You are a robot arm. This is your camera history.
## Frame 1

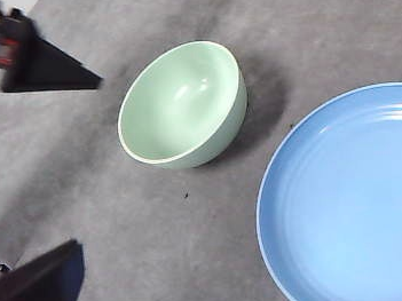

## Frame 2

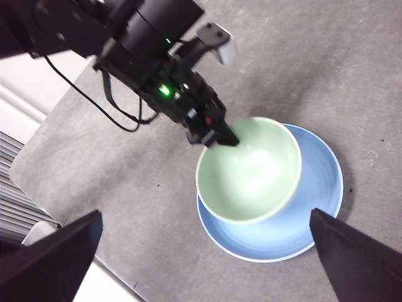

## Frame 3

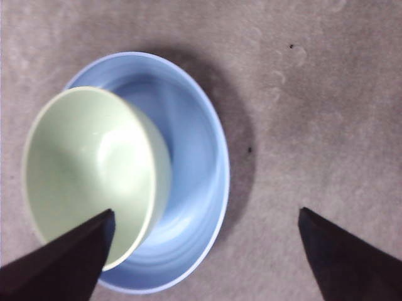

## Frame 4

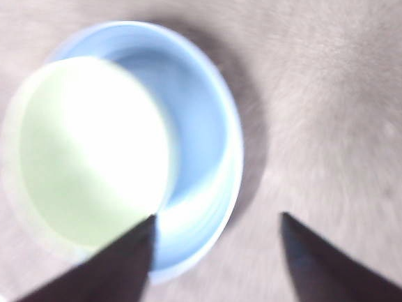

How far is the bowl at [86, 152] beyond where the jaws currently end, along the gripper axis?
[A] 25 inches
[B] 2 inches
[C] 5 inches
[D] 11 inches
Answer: C
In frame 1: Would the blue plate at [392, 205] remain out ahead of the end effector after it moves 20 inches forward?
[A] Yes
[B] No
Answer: B
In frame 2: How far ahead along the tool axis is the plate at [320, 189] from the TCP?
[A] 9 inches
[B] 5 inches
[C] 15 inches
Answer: A
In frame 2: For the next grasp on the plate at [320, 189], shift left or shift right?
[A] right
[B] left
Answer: A
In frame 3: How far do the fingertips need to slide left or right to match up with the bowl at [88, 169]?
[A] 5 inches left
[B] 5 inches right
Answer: A
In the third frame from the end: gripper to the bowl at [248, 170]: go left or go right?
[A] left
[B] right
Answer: B
